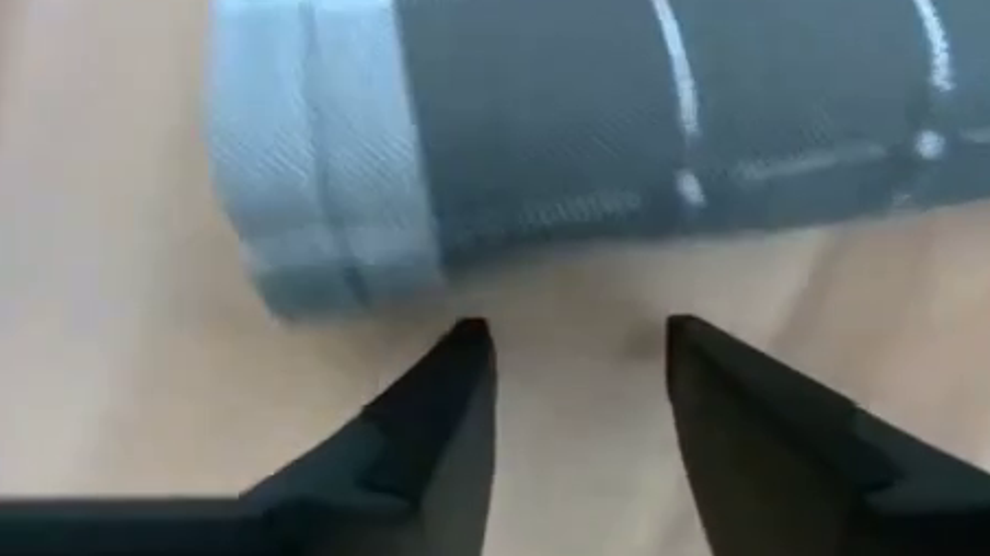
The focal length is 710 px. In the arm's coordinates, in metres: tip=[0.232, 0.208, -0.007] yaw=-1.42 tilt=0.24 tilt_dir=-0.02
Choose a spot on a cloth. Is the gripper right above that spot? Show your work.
Cloth: pixel (566, 42)
Where the gripper would land: (586, 359)
Gap right in the picture ≈ -0.005 m
Gap up in the picture ≈ 0.045 m
Picture right, in the arm's axes = (cos(yaw), sin(yaw)) = (cos(-1.42), sin(-1.42)) = (0.150, -0.989)
Picture up, in the arm's axes = (-sin(yaw), cos(yaw)) = (0.989, 0.150)
Move = gap right * picture right + gap up * picture up = -0.005 * (0.150, -0.989) + 0.045 * (0.989, 0.150) = (0.044, 0.012) m
New position = tip + move = (0.232, 0.208) + (0.044, 0.012) = (0.276, 0.220) m
Distance to move = sqrt(0.044^2 + 0.012^2) = 0.046 m
Lined up (within 0.02 m)? 0.046 >= 0.02, so no
